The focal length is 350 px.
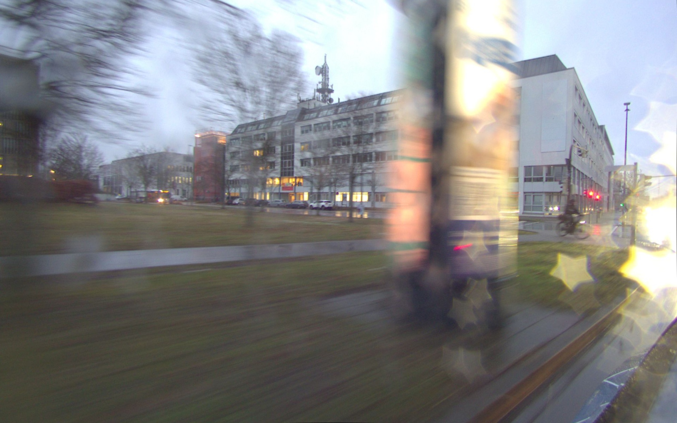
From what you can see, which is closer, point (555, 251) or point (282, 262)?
point (282, 262)

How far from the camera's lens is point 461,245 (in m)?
3.93

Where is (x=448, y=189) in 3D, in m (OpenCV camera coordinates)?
(1.30, -0.19, 3.98)

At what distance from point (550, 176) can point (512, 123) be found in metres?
9.73

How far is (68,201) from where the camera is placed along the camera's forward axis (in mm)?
28340

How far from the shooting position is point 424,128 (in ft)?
13.5

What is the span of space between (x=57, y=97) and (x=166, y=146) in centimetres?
5663

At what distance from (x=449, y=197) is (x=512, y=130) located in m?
52.7

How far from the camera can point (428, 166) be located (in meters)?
4.09

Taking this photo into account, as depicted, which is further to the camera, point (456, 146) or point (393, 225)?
point (393, 225)

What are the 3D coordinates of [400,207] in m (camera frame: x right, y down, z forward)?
(0.84, 0.00, 4.42)

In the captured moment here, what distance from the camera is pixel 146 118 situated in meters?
12.8

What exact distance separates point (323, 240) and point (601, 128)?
90.7m

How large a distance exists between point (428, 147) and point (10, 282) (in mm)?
5094

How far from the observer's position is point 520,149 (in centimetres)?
4902

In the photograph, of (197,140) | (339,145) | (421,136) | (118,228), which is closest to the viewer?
(421,136)

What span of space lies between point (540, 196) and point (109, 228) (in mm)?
50268

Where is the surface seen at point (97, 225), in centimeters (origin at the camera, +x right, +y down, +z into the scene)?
(-1028, 76, 1521)

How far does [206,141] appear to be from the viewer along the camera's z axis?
1578cm

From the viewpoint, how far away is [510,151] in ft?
163

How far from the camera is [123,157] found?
214 ft

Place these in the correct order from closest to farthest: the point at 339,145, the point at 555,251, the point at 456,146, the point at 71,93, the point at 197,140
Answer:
the point at 456,146 → the point at 71,93 → the point at 555,251 → the point at 197,140 → the point at 339,145

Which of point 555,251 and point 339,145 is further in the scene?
point 339,145
